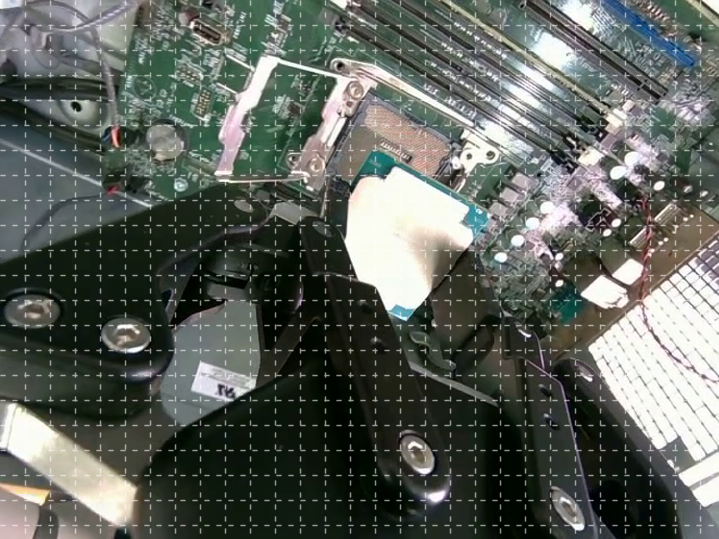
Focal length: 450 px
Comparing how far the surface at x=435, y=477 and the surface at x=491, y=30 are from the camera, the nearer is the surface at x=435, y=477.
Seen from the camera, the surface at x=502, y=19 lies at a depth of 20.5 cm.
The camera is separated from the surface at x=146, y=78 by 22.6 cm.
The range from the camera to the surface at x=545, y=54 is 21.3 cm.
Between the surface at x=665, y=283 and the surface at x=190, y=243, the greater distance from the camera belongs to the surface at x=665, y=283.
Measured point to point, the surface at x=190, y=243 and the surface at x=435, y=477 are 6.0 cm apart.
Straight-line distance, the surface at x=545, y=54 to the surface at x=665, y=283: 14.3 cm.
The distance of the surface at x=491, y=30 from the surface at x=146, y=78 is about 17.3 cm.
